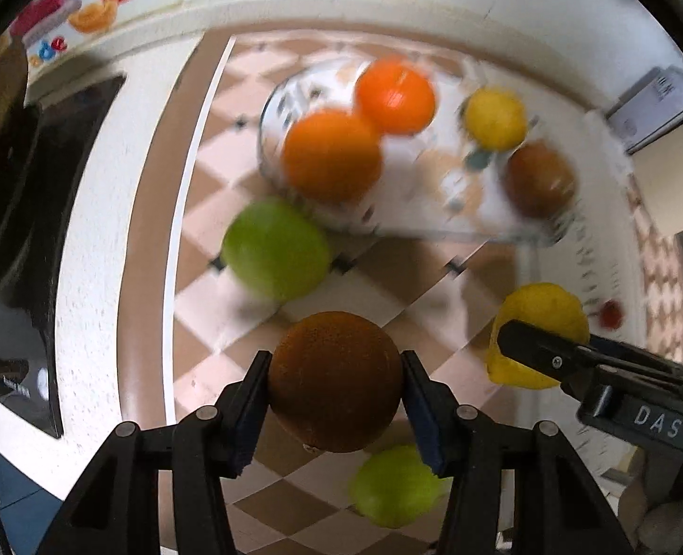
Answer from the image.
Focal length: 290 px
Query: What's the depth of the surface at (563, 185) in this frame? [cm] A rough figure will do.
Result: The camera is 17 cm from the surface at (563, 185).
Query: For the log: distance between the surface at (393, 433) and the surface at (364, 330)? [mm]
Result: 127 mm or so.
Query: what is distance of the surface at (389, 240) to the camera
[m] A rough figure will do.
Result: About 0.21 m.
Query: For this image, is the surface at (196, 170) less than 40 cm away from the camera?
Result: yes
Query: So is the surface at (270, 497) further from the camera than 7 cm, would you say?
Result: yes
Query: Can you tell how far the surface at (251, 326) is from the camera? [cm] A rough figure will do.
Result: It's roughly 19 cm from the lens.
